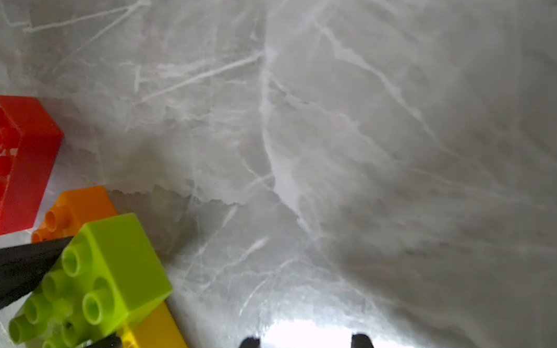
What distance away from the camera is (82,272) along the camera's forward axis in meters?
0.120

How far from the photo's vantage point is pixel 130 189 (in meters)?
0.166

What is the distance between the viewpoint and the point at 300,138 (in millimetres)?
119

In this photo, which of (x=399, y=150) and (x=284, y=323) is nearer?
(x=399, y=150)

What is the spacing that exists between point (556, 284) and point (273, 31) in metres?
0.107

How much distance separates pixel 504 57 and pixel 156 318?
0.154 meters

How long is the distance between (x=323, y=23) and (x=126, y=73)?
0.095 meters

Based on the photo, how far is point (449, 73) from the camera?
0.094 meters

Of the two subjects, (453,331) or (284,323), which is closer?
(453,331)

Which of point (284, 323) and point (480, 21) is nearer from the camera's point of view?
point (480, 21)

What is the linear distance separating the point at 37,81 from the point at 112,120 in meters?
0.064

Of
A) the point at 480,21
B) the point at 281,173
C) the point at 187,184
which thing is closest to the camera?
the point at 480,21

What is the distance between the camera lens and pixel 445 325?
0.103 metres

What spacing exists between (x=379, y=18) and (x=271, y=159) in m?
0.055

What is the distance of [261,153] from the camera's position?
0.418ft

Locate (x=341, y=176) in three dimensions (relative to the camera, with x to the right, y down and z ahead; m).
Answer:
(0.021, 0.000, 0.113)

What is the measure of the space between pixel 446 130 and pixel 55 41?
0.189 meters

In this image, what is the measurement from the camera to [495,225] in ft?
0.304

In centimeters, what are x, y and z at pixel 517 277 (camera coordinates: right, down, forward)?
(6.4, 2.5, 9.2)

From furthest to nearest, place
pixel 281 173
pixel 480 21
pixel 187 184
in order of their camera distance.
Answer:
pixel 187 184
pixel 281 173
pixel 480 21

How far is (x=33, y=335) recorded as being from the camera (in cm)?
14.0

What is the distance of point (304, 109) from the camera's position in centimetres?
11.7

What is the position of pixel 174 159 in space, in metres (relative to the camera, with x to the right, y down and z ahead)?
(-0.043, -0.006, 0.149)
